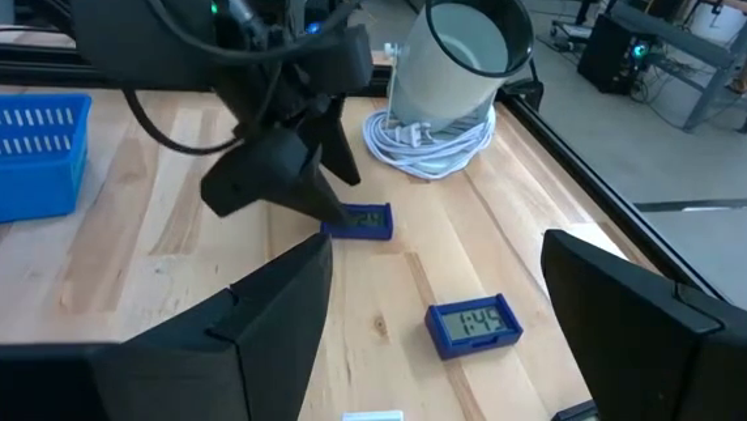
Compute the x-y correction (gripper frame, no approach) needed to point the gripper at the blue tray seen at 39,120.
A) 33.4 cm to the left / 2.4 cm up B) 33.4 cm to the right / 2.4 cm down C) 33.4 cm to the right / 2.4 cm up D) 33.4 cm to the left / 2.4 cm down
D

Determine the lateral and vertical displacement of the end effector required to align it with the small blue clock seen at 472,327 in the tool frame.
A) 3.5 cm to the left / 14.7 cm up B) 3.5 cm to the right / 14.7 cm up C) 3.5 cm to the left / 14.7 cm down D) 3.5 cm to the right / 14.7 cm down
D

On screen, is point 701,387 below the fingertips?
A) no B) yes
B

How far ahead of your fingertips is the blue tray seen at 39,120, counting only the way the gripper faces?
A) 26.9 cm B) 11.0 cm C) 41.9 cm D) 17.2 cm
A

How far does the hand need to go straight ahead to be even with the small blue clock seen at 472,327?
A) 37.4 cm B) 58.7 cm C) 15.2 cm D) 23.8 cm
C

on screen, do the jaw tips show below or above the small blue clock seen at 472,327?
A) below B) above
B

